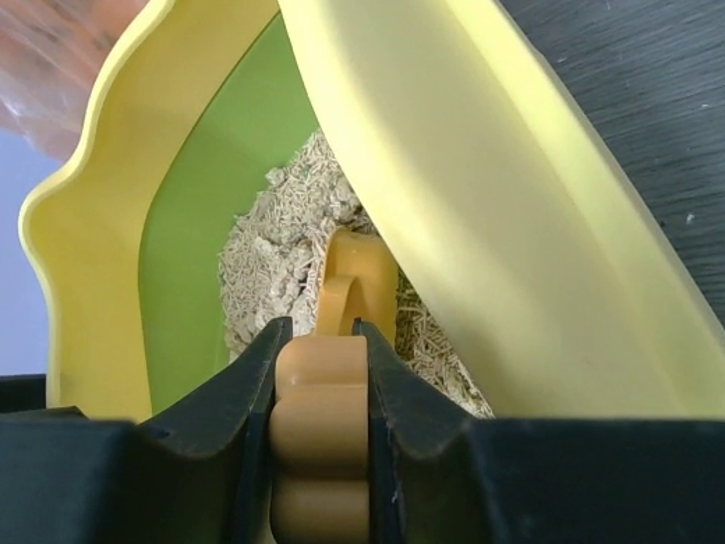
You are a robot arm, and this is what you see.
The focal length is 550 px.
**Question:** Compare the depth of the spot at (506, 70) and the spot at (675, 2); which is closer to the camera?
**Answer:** Should be the spot at (506, 70).

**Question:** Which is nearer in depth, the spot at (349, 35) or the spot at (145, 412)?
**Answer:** The spot at (349, 35) is in front.

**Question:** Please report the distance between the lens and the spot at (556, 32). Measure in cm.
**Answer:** About 24.9 centimetres.

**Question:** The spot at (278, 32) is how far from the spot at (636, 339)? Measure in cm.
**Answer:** 22.0 centimetres or so.

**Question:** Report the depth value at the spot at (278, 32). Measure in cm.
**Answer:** 26.7 centimetres, roughly.

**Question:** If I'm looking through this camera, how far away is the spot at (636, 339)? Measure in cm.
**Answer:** Around 12.8 centimetres.

